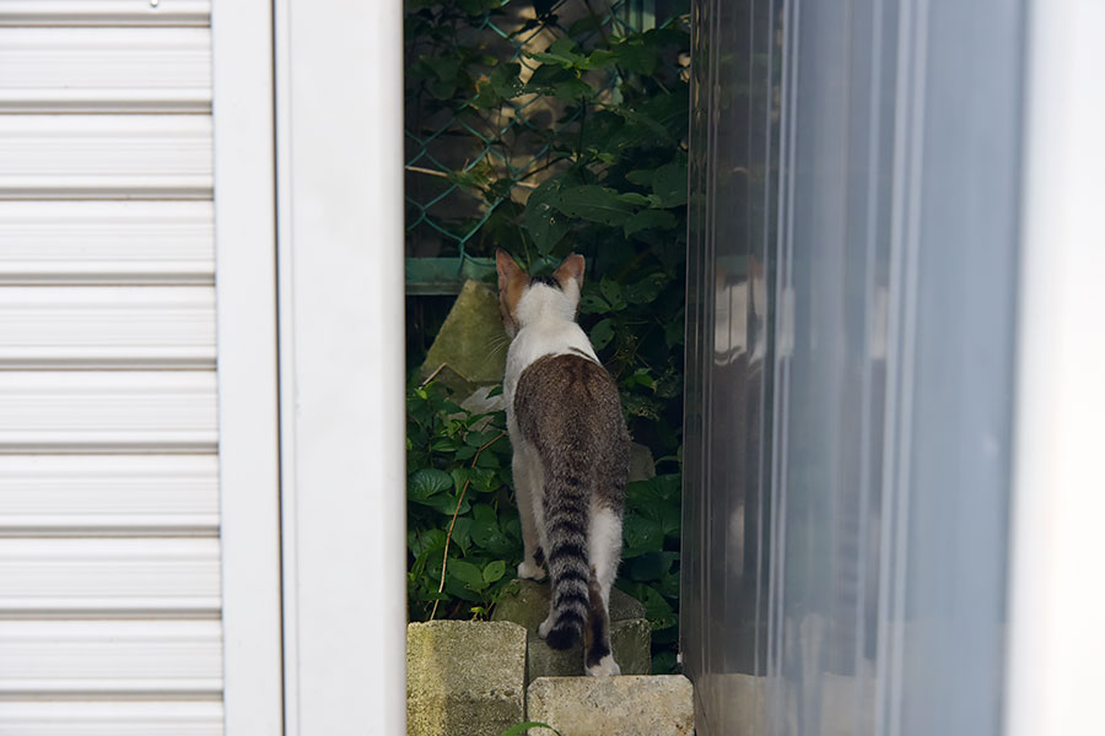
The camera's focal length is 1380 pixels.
Judging by the image, how wide do you think the cat is? Roughly is fine. Don't use digits.

Thirteen centimetres.

I want to know how far the mossy stone located at x=469, y=342 is from the camera. Roughly is fine. Don't use digits.

One hundred eighty-eight centimetres.

